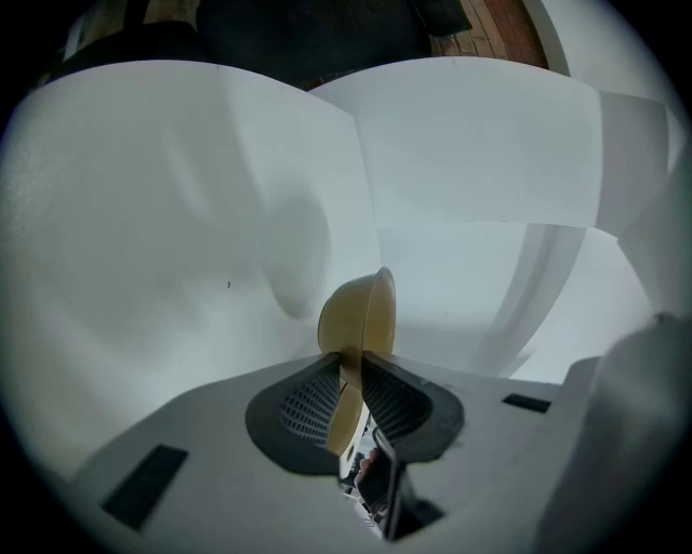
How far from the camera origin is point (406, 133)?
0.943 feet

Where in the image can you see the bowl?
[361,310]

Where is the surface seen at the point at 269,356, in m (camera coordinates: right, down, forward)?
(-0.071, 0.074, 0.132)

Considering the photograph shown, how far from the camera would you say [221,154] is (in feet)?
0.262

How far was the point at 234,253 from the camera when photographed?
102mm

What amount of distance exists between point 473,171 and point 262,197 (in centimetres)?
43.2

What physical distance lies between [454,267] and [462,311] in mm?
272

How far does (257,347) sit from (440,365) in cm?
137.4

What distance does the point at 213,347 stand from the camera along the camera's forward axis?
0.285ft

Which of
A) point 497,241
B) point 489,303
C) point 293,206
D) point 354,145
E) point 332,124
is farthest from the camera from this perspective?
point 489,303

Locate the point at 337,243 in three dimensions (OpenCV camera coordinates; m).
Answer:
(-0.016, -0.049, 0.247)

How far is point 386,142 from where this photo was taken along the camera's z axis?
1.028 feet

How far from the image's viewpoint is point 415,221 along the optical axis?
40.6 centimetres

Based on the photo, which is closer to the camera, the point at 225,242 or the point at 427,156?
the point at 225,242

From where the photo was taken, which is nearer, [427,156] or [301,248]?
[301,248]

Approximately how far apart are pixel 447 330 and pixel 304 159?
1018mm

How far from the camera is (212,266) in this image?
0.289 feet

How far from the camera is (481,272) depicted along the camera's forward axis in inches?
22.45
